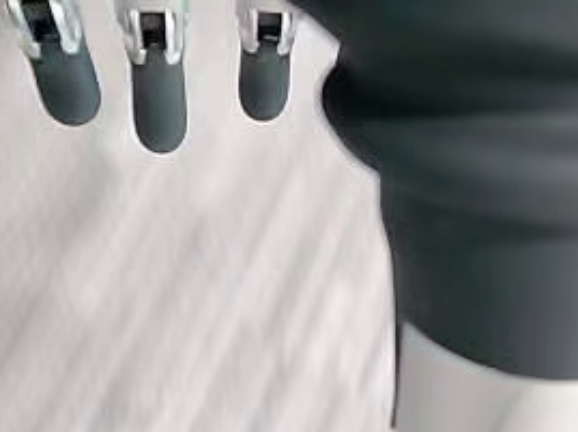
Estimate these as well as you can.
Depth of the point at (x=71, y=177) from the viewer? 0.594 m
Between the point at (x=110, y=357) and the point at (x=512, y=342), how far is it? 0.588 m
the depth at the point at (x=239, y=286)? 0.692 m
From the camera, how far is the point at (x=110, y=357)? 0.607 m
